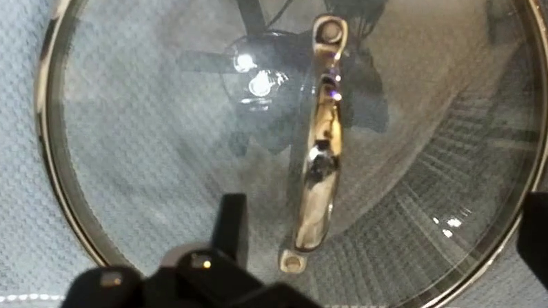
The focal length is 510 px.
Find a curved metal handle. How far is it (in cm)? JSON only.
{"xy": [320, 172], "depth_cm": 19.0}
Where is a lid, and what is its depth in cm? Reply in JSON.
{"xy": [180, 81], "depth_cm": 24.3}
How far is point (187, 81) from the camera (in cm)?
24.3
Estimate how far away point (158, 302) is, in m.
0.111
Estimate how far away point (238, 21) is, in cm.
23.5
